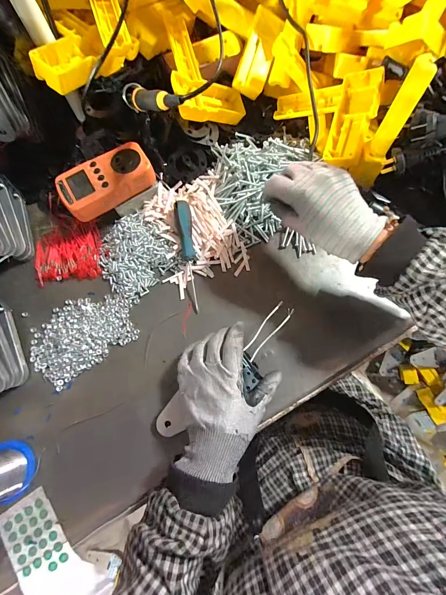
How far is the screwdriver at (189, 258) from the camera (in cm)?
39.1
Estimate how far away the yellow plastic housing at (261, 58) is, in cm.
40.6
